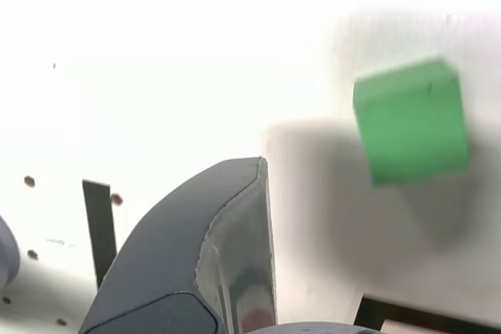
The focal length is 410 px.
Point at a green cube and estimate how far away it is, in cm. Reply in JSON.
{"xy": [414, 120], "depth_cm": 16.3}
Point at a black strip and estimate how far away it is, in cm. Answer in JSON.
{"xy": [97, 229], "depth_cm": 28.3}
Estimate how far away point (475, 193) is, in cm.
21.3
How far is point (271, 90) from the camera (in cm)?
21.0
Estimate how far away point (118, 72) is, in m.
0.22
